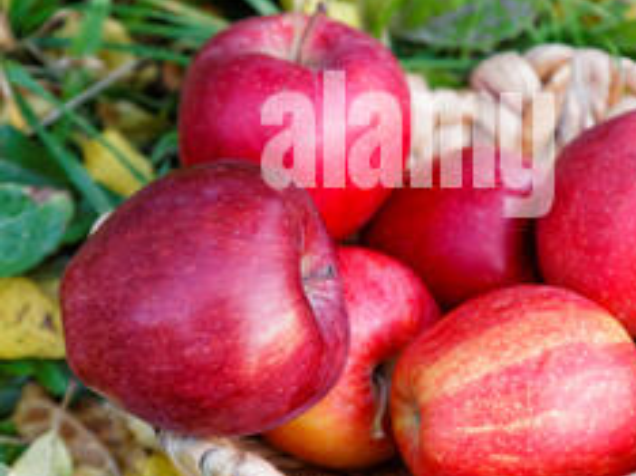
Query: Could you estimate how far the red apple at (207, 303) is from the camera? No need to be exact.
Result: 59cm.
Query: Could you estimate how far the surface at (430, 42) is from the camera? No need to be exact.
Result: 81cm.
Query: Could you estimate how far the surface at (180, 390) is from the camera? No need to be exact.
Result: 59cm.
Query: Could you estimate how far the surface at (373, 469) is from the camera? No need to be exact.
Result: 67cm.
Query: Could you estimate how far the surface at (104, 319) is from the camera? No need to be exact.
Result: 60cm.
